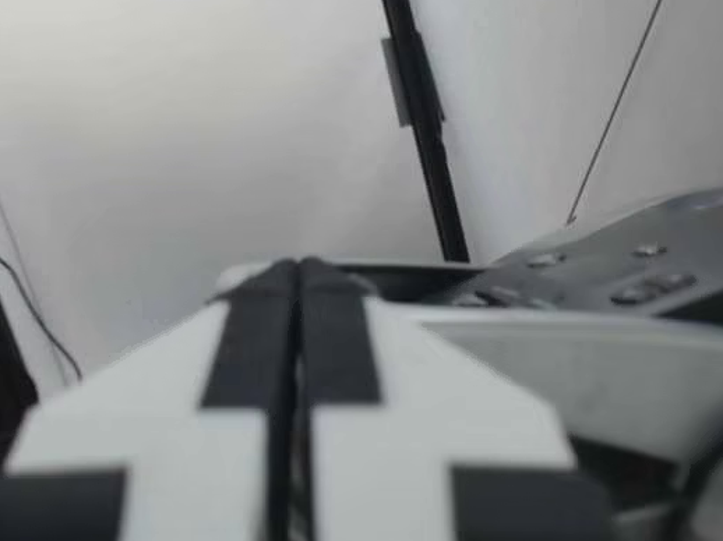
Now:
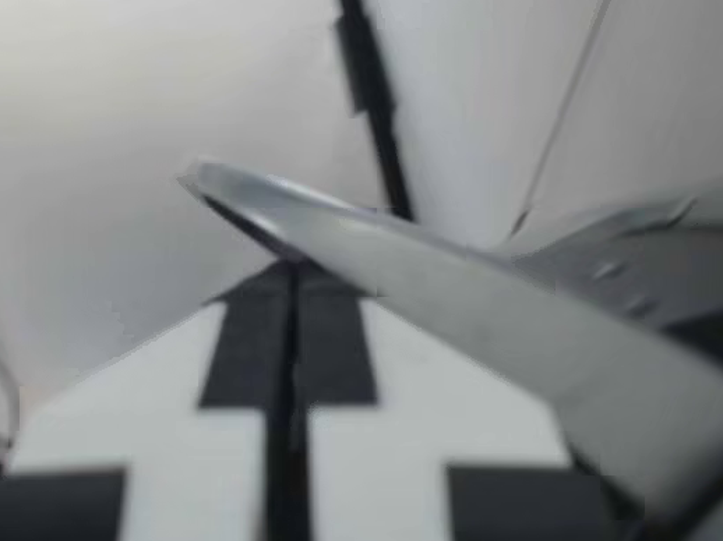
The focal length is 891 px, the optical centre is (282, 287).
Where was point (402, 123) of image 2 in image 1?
[450, 136]
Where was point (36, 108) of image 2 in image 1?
[98, 113]
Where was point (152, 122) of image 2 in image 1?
[208, 129]
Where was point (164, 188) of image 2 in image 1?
[216, 194]
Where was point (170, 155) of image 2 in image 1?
[224, 162]
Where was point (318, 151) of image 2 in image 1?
[366, 161]
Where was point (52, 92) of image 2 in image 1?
[113, 99]
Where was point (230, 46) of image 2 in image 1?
[285, 59]
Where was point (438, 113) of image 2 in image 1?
[485, 126]
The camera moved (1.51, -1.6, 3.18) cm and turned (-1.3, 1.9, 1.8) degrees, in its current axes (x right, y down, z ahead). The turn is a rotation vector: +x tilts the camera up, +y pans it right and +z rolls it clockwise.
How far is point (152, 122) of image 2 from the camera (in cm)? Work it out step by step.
In image 1: (208, 129)
Lens distortion: small
With the camera's turn undone = (208, 129) rotated by (1.3, -1.9, -1.8) degrees = (172, 110)
Shift in x = 172 - 152 = 20 px
Pixels from centre = 172 - 282 = -110 px
Depth = (focal length * move right - pixels from centre * move ahead) / shift = (891 * 1.51 - (-110) * 3.18) / 20 = (1345.41 - (-349.8)) / 20 = 1695.21 / 20 = 84.8 cm
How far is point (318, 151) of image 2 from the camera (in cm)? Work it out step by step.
In image 1: (366, 161)
Lens distortion: small
With the camera's turn undone = (366, 161) rotated by (1.3, -1.9, -1.8) degrees = (332, 139)
Shift in x = 332 - 318 = 14 px
Pixels from centre = 332 - 282 = 50 px
Depth = (focal length * move right - pixels from centre * move ahead) / shift = (891 * 1.51 - 50 * 3.18) / 14 = (1345.41 - 159) / 14 = 1186.41 / 14 = 84.7 cm
